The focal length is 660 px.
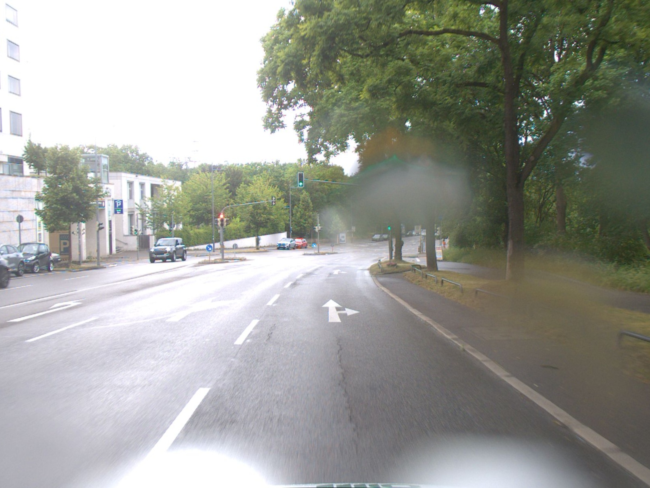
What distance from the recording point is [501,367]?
797 centimetres

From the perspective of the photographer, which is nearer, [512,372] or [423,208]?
[512,372]

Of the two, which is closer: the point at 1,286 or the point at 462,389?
the point at 462,389

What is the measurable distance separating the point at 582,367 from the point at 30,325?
984cm

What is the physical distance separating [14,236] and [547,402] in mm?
47366

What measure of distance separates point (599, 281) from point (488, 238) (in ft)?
54.8

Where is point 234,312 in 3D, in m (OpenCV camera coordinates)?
(-1.98, 1.43, 14.35)

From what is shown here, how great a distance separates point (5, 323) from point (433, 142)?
1743 centimetres

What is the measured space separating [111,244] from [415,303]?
58.8 meters

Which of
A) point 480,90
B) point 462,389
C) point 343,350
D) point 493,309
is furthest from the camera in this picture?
point 480,90

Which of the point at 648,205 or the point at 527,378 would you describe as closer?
the point at 527,378

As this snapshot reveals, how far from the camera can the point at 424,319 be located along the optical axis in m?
13.1

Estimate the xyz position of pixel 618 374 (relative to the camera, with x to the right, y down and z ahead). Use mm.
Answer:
(3333, 1409, 7420)

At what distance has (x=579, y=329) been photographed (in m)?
9.98

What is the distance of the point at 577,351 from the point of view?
888cm

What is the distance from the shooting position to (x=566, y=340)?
9.63 m

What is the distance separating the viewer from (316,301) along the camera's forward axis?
17.6m

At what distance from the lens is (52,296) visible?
2008 centimetres

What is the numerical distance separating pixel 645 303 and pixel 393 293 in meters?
6.99

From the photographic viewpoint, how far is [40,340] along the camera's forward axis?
10.5m

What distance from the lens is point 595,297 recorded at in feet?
53.3

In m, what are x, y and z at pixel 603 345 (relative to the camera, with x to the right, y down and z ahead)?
(3.75, 1.29, 8.78)

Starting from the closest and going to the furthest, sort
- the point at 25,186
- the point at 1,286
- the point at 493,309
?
the point at 493,309
the point at 1,286
the point at 25,186
